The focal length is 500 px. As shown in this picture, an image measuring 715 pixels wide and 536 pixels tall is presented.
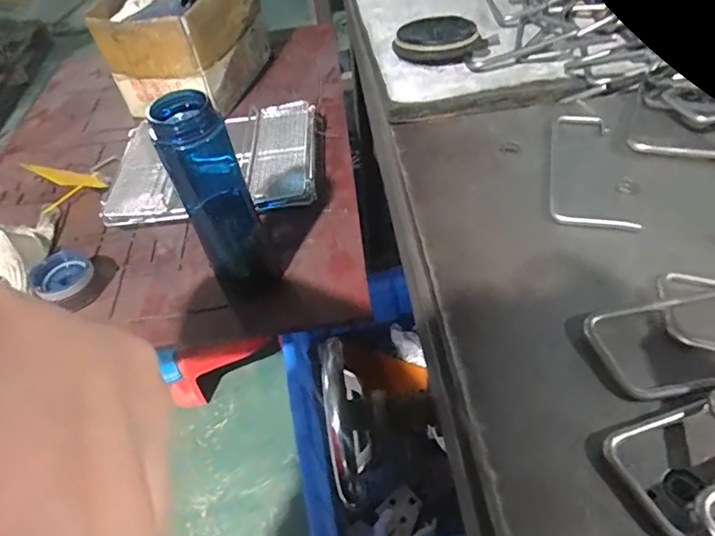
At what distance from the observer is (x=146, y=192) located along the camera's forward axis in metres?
0.733

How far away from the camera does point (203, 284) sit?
65.4 centimetres

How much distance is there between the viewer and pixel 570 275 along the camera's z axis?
0.978 ft

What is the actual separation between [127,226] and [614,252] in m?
0.649

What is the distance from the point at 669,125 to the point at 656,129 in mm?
12

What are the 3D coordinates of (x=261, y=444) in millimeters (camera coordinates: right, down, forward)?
(-222, 407, 1153)

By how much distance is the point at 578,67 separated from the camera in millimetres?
443

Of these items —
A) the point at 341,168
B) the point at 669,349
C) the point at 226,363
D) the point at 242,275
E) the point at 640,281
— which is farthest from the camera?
the point at 226,363

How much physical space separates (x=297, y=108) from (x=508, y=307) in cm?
63.3

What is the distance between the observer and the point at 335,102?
0.905 metres

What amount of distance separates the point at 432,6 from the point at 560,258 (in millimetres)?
393

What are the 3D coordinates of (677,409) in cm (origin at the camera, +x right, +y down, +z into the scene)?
(15.0, 6.7, 23.5)

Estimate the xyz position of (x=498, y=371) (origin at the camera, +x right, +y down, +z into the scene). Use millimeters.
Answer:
(73, 54, 259)

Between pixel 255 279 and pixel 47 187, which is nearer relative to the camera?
pixel 255 279

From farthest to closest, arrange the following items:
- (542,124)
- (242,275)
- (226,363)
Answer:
(226,363), (242,275), (542,124)

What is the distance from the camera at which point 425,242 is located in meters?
0.324

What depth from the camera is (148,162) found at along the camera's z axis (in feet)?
2.410

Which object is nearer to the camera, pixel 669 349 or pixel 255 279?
pixel 669 349

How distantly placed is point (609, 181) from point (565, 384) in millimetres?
170

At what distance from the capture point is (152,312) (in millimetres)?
635

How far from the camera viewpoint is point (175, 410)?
1.154 m

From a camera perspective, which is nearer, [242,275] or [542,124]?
[542,124]

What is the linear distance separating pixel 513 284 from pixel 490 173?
0.101 metres
